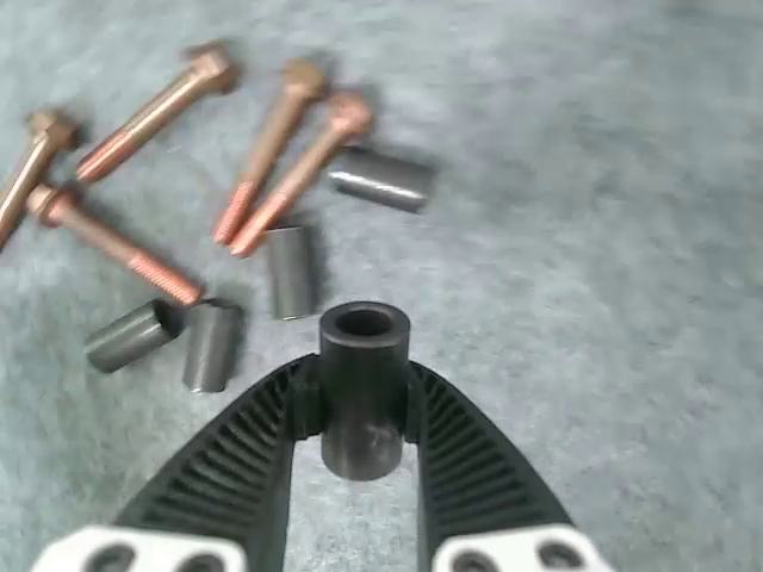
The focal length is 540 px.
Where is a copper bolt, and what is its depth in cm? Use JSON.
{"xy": [212, 72], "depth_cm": 19.5}
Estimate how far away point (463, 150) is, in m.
0.202
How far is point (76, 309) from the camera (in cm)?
22.8
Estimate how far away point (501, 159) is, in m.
0.201
